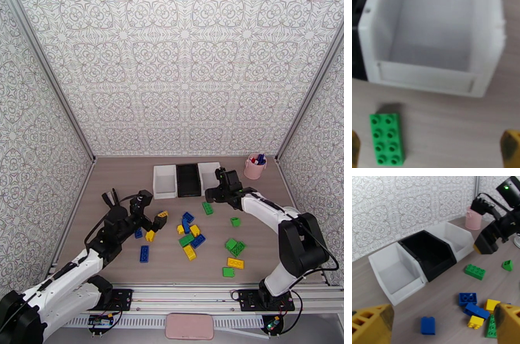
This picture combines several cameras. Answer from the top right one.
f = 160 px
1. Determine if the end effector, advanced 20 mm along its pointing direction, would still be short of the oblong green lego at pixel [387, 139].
Yes.
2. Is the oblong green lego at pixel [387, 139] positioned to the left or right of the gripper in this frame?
left
